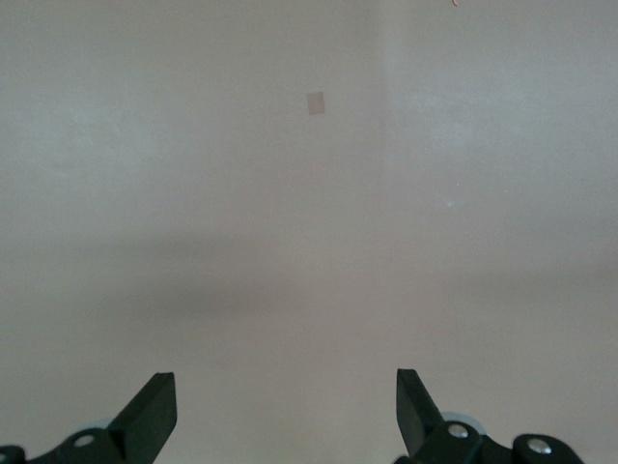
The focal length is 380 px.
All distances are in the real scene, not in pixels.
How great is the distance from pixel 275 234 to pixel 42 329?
41.4 centimetres

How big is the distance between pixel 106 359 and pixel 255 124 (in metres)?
0.451

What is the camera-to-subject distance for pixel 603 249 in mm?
563

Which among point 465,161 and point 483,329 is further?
point 483,329

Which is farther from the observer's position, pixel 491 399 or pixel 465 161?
pixel 491 399

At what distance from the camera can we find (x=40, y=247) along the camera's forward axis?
0.580m

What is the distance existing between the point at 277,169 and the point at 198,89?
6.29 inches

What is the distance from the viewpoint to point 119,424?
11.4 centimetres

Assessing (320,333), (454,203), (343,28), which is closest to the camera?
(343,28)

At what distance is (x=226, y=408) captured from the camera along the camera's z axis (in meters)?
0.623

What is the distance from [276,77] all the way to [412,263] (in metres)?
0.338

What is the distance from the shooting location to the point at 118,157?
1.817 feet

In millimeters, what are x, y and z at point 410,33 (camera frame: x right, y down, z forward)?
(137, -281, 515)

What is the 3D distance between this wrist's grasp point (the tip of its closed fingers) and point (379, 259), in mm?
425

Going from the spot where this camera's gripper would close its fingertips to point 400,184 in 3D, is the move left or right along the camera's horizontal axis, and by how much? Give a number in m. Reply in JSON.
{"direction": "right", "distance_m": 0.140}

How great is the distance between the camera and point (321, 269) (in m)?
0.577

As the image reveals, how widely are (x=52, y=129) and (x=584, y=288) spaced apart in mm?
841

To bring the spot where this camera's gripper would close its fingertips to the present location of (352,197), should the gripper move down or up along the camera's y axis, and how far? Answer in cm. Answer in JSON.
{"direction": "up", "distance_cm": 11.9}

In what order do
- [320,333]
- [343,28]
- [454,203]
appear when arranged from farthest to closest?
[320,333]
[454,203]
[343,28]

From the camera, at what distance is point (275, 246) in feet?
1.879

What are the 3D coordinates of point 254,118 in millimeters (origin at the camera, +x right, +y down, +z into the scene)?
(-83, -170, 540)

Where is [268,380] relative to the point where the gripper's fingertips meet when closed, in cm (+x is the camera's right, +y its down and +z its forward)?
(-6.0, 17.4, 44.8)

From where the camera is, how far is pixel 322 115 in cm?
53.7

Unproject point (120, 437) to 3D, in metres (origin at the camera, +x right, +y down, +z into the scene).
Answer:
(-0.058, 0.061, 0.113)

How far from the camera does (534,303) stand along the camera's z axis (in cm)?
58.0

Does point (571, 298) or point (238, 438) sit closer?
point (571, 298)

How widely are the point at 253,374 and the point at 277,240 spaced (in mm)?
228
